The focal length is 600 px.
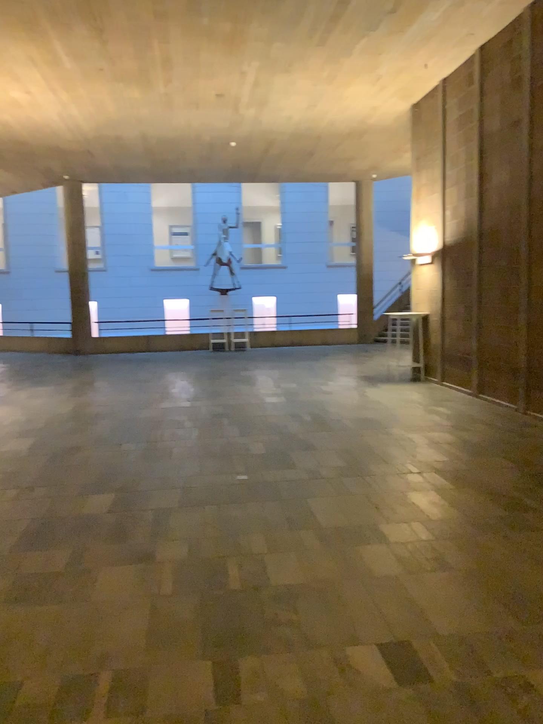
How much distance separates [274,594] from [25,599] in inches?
50.4

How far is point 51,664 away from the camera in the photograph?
100 inches

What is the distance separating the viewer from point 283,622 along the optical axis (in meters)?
2.82

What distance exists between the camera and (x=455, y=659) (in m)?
2.52

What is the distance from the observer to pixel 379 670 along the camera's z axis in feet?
8.09

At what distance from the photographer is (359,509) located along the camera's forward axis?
427 cm

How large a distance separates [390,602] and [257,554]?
89 centimetres

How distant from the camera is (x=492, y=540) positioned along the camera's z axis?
3.70m

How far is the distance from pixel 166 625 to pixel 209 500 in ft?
5.49

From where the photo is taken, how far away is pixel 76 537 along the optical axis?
152 inches

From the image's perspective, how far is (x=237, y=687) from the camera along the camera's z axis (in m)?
2.38

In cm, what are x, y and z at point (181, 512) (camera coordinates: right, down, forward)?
(-63, 112, 426)

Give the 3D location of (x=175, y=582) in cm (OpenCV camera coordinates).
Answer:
(-51, 123, 322)

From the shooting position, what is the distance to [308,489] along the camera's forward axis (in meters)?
4.70

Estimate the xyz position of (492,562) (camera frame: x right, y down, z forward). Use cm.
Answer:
(126, 118, 339)
